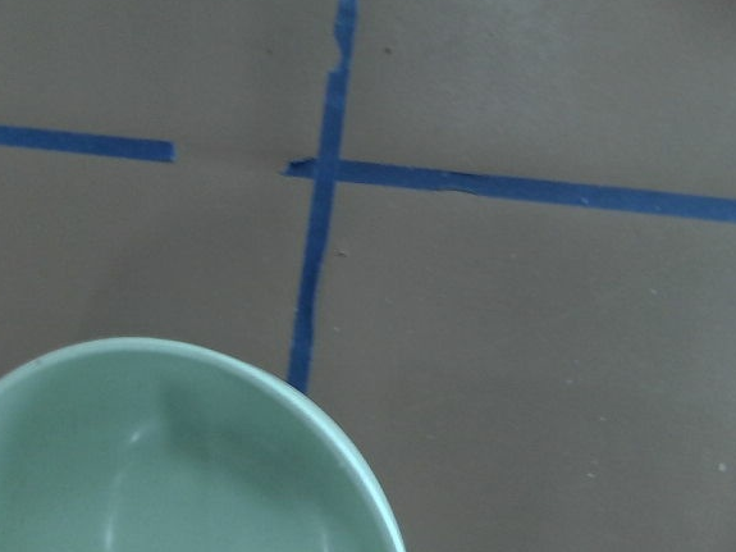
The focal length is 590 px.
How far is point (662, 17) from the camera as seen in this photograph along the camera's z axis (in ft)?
0.867

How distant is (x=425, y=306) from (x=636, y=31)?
154 mm

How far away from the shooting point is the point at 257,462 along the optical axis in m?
0.187

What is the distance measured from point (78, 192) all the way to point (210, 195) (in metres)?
0.064

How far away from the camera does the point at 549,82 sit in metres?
0.265

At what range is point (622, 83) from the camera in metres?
0.262

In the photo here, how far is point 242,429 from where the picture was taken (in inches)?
7.29

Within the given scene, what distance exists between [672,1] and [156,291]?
26.5 centimetres

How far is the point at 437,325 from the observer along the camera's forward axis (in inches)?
10.13

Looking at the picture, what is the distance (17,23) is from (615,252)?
0.304 metres

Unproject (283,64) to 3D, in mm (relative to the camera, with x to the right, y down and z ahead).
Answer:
(-39, -98, 275)

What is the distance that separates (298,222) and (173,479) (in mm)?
124

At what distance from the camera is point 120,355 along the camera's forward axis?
16.9 cm

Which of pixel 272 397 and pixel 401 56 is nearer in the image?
pixel 272 397

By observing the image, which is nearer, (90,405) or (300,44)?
(90,405)

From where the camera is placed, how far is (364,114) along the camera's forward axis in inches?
10.61

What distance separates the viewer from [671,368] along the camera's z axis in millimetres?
249

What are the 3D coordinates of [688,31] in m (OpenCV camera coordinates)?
(0.141, -0.108, 0.263)

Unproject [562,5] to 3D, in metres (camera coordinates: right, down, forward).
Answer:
(0.088, -0.122, 0.268)

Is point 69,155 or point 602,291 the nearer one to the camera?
point 602,291

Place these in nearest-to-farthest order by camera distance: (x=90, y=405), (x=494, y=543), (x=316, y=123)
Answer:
(x=90, y=405) → (x=494, y=543) → (x=316, y=123)

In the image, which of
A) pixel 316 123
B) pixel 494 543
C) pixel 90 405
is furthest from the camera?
pixel 316 123

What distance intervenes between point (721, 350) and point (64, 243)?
293 mm
